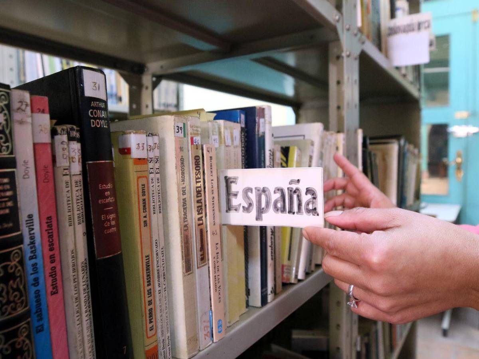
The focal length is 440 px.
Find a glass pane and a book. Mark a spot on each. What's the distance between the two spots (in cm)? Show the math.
Glass pane: pixel (435, 160), depth ≈ 239.9 cm
Book: pixel (199, 230), depth ≈ 39.3 cm
Gap across the image ≈ 110.6 cm
Depth gap = 239.9 − 39.3 = 200.6 cm
Total distance = √(gap across the image² + depth gap²) = √(110.6² + 200.6²) = 229.1 cm
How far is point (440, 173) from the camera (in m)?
2.394
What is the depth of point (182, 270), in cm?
37.5
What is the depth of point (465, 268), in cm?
37.7
